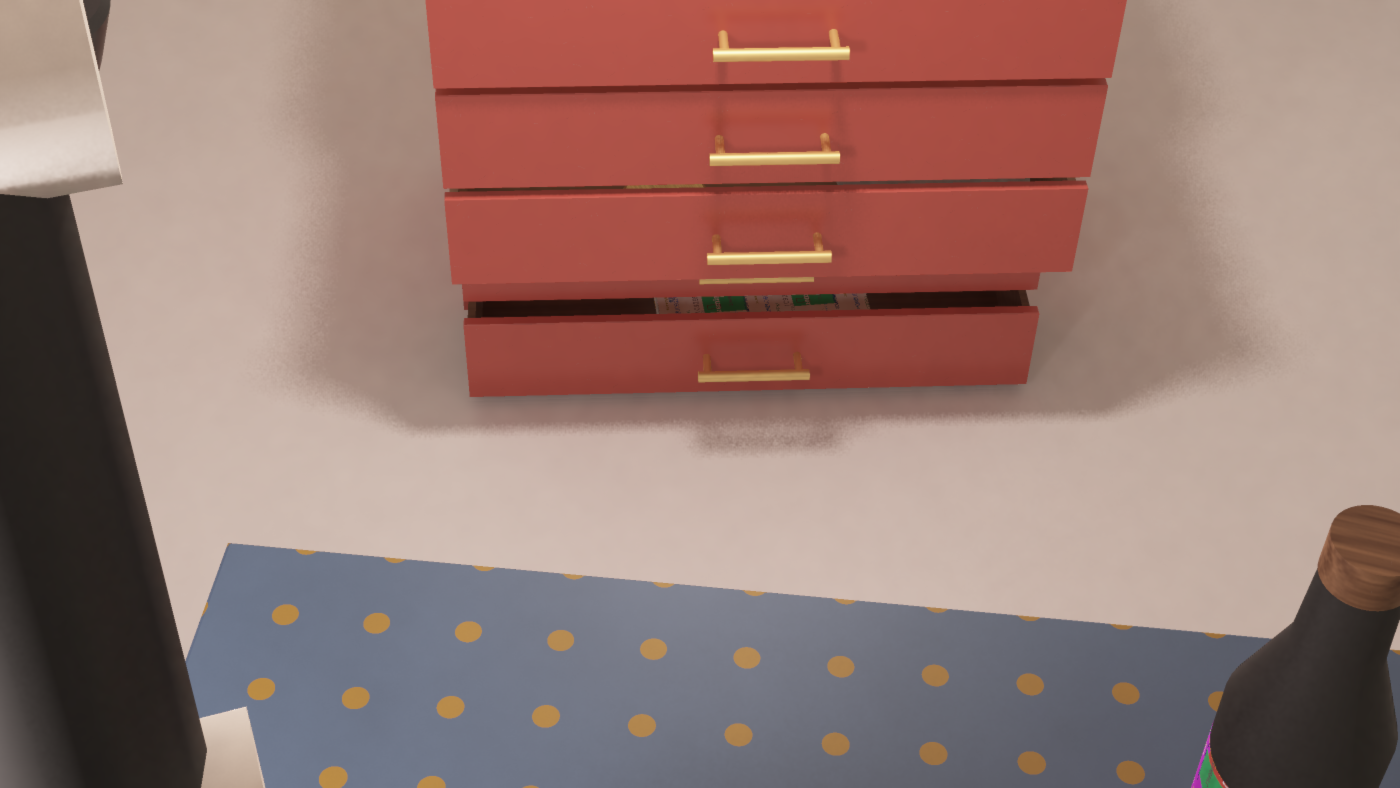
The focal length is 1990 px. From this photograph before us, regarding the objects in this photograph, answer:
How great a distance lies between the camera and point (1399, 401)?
6.891ft

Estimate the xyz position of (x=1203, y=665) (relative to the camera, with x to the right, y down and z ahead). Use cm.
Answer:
(22.3, 12.0, 88.1)

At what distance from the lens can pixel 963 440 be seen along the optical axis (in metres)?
2.048

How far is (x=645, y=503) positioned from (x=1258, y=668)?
1.320 m

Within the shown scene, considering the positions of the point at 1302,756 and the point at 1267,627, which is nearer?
the point at 1302,756

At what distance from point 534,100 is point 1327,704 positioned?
116.7 cm

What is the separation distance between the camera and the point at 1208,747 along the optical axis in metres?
0.712

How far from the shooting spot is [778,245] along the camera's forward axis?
1.840 m

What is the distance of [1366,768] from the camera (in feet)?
2.202

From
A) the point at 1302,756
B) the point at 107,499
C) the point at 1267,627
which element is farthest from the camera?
the point at 1267,627

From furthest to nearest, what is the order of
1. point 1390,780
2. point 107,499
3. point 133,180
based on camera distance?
1. point 133,180
2. point 1390,780
3. point 107,499

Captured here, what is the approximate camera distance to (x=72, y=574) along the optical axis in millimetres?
515

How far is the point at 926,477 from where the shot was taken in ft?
6.593

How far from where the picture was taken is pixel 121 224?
2268 millimetres

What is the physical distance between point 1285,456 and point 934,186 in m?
0.518

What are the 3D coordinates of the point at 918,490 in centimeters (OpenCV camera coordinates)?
(22.0, 9.7, 199.7)

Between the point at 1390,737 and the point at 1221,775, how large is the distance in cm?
5.9

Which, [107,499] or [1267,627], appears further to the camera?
[1267,627]

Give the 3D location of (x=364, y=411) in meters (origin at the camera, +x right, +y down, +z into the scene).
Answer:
(-0.348, 0.018, 2.062)

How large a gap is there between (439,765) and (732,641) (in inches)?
5.57

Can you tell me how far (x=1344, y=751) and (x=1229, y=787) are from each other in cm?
4.8

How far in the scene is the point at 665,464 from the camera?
2.016 meters
